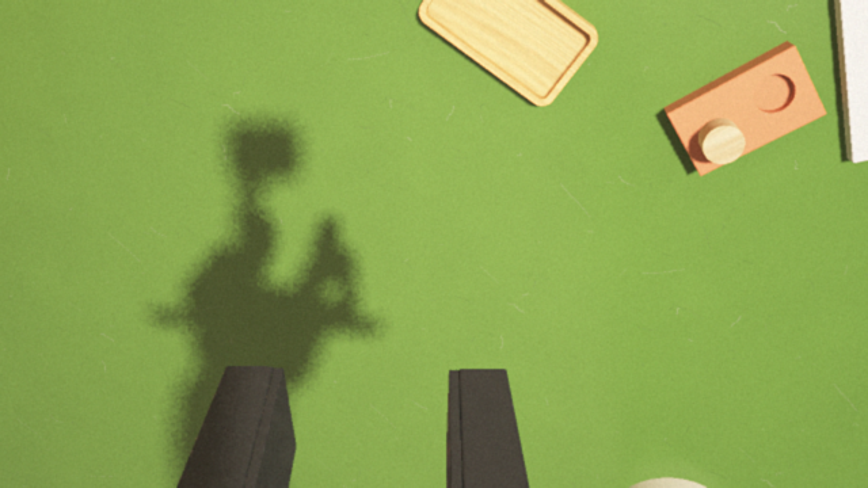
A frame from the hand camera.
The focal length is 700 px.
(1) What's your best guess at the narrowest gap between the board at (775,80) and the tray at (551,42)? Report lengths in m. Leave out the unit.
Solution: 0.05
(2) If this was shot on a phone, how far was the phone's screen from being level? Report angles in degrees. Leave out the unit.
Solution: 28
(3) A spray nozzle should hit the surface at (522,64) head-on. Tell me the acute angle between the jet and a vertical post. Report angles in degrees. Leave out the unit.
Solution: 0
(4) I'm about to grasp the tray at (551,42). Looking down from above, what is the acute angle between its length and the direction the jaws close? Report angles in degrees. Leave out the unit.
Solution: 33
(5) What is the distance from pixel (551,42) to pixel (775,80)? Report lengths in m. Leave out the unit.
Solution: 0.12
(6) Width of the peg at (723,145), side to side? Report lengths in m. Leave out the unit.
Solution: 0.02
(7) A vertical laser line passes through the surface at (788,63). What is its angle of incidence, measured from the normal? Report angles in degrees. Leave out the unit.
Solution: 0
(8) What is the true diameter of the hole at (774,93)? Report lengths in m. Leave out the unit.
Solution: 0.02
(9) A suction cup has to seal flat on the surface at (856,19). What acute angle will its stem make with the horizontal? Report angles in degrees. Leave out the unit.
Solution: 90
